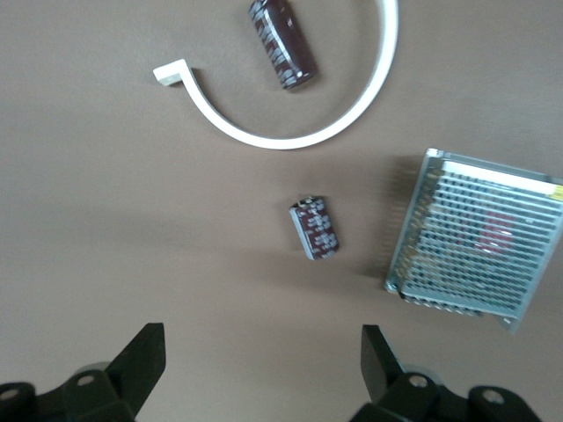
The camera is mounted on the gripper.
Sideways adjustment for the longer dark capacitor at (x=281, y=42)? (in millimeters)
8 millimetres to the right
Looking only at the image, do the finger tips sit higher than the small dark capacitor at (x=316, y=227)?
no
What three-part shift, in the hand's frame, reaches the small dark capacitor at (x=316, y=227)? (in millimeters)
36 millimetres to the right / 42 millimetres up / 114 millimetres forward
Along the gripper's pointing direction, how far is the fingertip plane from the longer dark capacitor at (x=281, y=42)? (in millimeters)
93 millimetres
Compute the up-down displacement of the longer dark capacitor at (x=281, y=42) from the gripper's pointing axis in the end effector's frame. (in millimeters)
177 millimetres up
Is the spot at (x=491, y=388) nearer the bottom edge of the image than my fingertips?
yes
